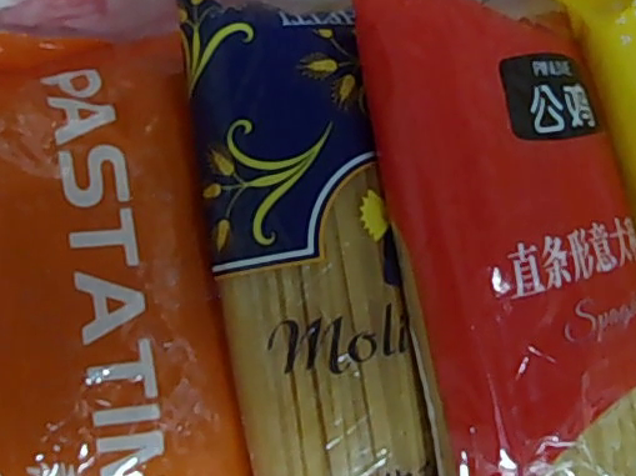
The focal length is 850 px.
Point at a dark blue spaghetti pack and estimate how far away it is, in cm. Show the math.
Pixel: (331, 381)
Opposite edges: (239, 405), (417, 370)
Apparent size = √((417 − 239)² + (405 − 370)²) = 181 px
True size ≈ 4.1 cm
Depth = focal length × true size / apparent size = 850 × 4.1 / 181 = 19.3 cm
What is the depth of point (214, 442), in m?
0.183
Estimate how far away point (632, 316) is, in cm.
19.6
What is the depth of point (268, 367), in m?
0.184
